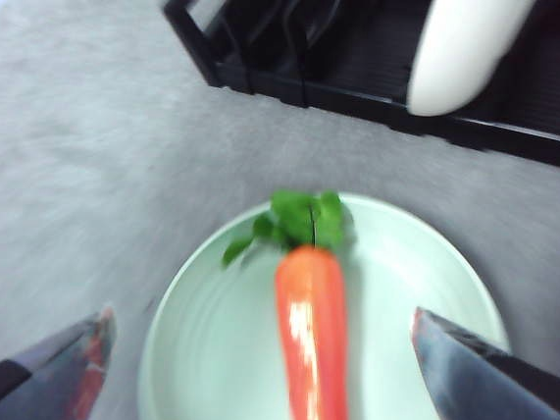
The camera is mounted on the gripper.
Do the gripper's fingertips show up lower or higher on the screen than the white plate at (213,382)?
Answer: higher
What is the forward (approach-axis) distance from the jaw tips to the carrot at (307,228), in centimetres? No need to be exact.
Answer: 12
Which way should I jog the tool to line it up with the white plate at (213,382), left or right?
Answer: left
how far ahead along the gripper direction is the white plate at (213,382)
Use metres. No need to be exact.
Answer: 0.10
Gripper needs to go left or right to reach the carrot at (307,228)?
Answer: right
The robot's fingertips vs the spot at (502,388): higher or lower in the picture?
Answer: higher
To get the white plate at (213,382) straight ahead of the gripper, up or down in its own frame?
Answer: down
